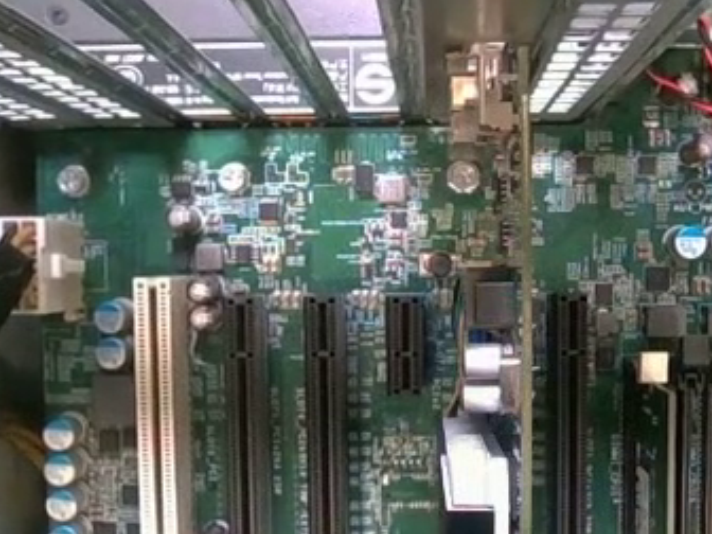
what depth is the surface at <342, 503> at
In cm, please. Roughly 20.6 centimeters.
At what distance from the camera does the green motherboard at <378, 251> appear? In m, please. I'd say 0.212 meters.
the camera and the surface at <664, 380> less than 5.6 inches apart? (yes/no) No.
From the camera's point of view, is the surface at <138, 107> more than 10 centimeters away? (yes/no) Yes.
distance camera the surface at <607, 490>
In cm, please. Depth: 20.7 centimeters.
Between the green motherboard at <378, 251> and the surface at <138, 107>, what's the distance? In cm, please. 6.5 centimeters
